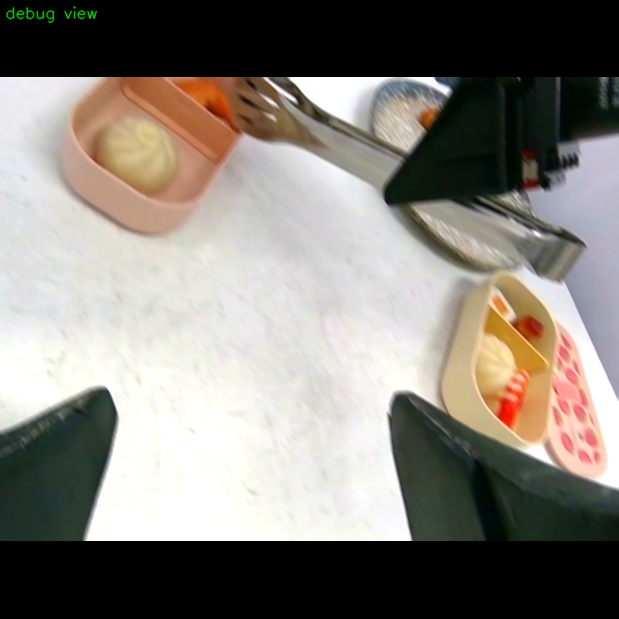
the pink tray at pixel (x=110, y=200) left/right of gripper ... left
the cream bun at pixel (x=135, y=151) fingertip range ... 27 cm
